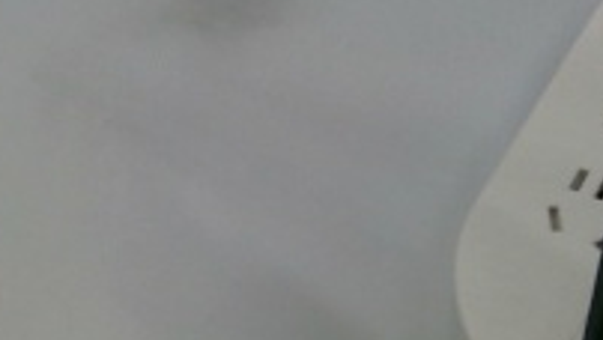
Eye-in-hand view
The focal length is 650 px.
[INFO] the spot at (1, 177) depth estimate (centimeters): 27.3
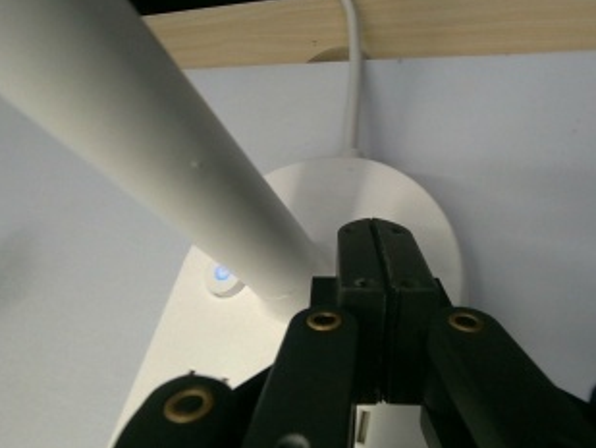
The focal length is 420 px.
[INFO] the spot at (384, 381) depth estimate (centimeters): 7.9
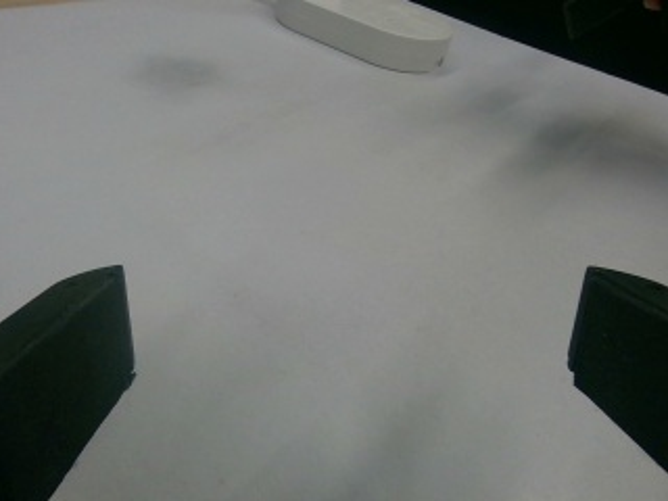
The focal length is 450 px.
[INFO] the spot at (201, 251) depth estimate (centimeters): 20.2
